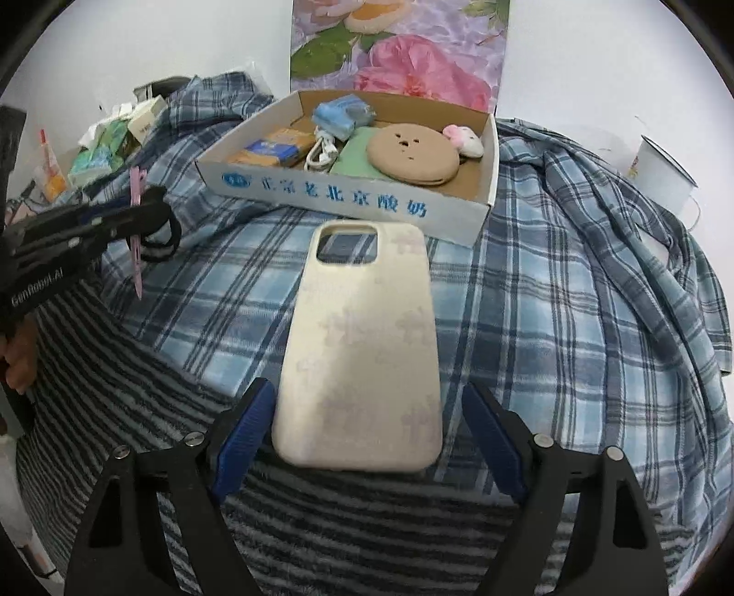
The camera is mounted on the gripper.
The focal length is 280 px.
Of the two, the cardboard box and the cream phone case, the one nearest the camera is the cream phone case.
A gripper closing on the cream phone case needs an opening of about 6.9 centimeters.
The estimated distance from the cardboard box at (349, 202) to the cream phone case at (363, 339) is 10.2 centimeters.
